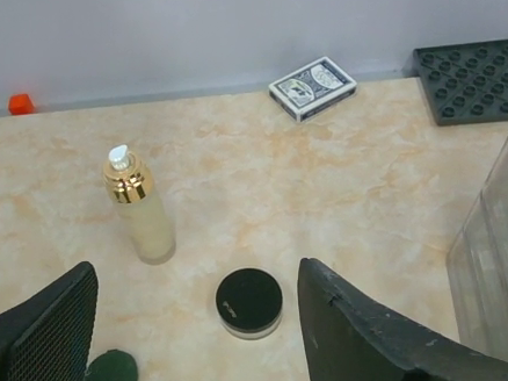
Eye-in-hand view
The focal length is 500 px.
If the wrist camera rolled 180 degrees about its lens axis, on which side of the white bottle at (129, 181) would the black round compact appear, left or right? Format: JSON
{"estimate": "left"}

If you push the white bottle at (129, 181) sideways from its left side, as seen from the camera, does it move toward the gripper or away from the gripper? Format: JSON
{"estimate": "toward the gripper"}

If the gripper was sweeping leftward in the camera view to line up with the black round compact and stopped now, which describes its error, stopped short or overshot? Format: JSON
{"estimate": "overshot"}

